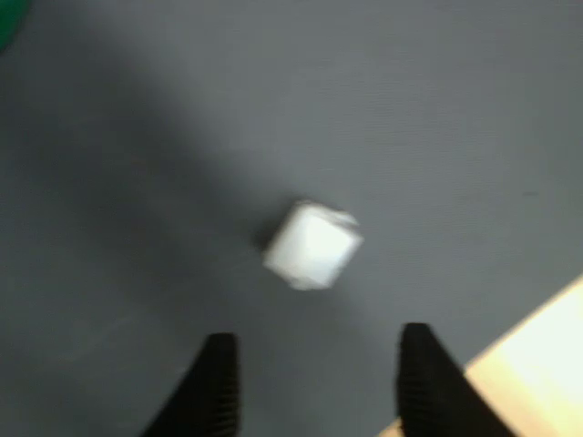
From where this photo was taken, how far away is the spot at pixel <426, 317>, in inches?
7.5 inches

